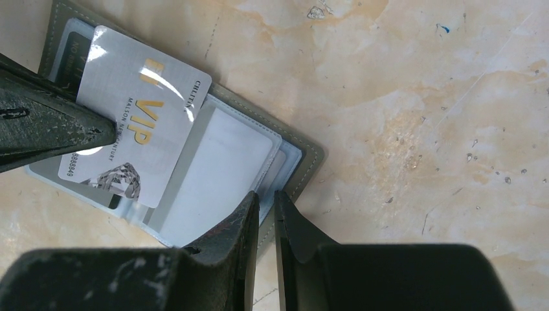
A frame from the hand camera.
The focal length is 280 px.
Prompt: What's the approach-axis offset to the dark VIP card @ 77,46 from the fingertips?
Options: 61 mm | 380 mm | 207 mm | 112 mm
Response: 61 mm

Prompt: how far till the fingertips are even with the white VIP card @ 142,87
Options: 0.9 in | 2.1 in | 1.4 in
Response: 1.4 in

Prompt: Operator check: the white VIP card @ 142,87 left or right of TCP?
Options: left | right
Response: left

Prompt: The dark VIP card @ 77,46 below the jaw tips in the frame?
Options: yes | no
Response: no

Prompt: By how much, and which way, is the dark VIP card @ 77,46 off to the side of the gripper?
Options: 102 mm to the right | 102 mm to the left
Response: 102 mm to the left

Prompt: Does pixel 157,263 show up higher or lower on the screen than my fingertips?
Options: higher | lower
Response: lower

